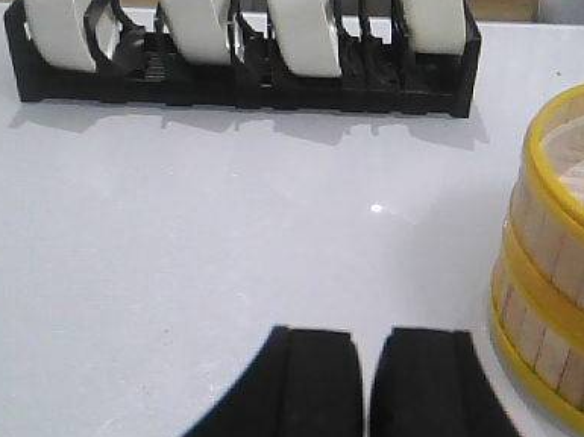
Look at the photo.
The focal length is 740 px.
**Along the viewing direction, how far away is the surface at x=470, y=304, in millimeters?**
482

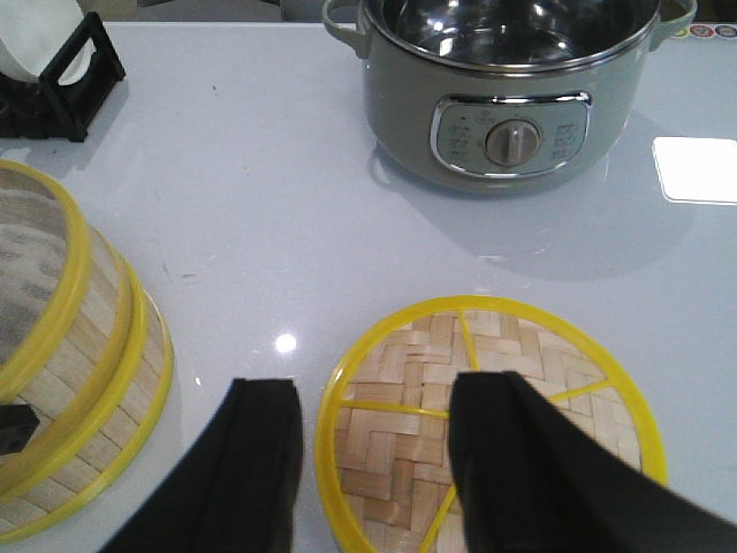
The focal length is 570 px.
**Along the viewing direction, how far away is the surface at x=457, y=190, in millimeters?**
531

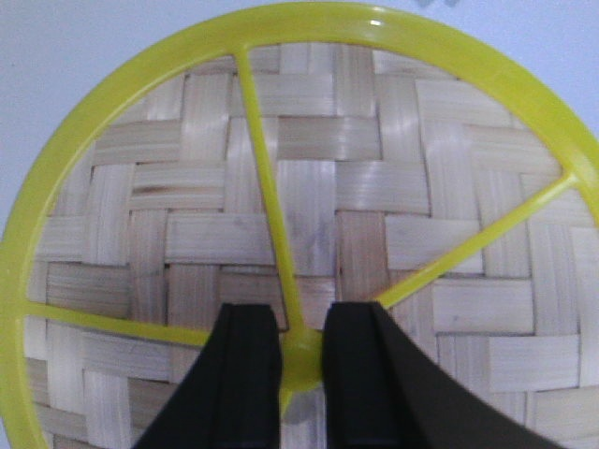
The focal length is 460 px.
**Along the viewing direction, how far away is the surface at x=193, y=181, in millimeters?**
148

